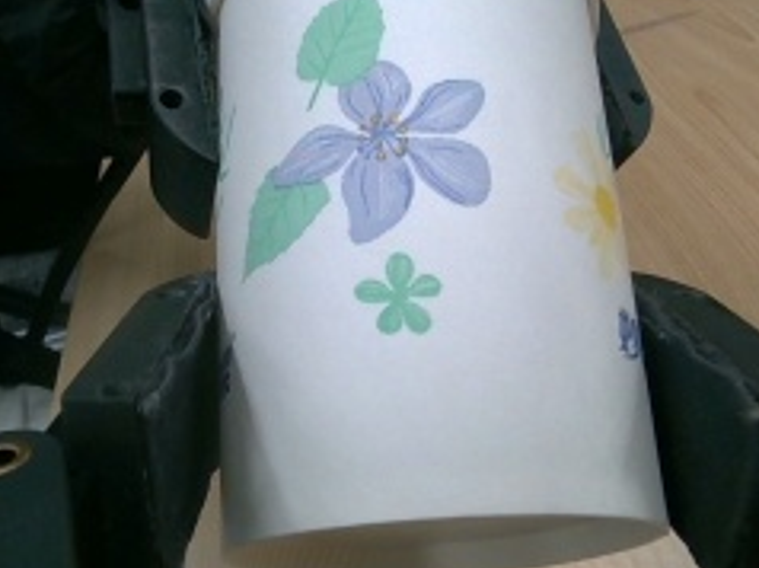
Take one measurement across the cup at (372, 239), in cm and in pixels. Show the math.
Physical span ≈ 5.2 cm
Opposite edges: (218, 244), (623, 231)
Span in the image = √((623 - 218)² + (244 - 231)²) = 405 px
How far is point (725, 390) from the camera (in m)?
0.07
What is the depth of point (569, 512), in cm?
6.8
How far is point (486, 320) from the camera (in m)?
0.07
